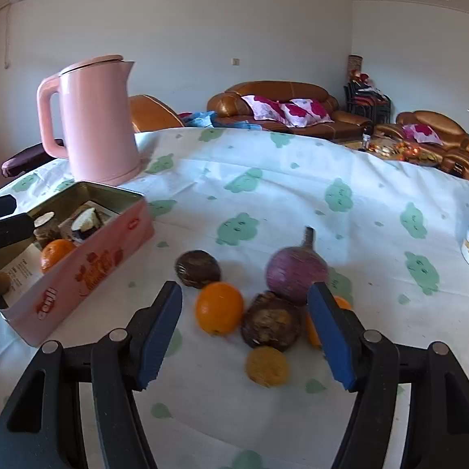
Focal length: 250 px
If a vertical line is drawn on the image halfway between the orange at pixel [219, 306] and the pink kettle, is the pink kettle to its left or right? left
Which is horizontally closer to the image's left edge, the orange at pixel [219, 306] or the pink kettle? the pink kettle
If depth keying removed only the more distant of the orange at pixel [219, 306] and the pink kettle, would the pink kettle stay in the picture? no
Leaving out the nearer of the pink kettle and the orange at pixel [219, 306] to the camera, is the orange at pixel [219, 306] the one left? no
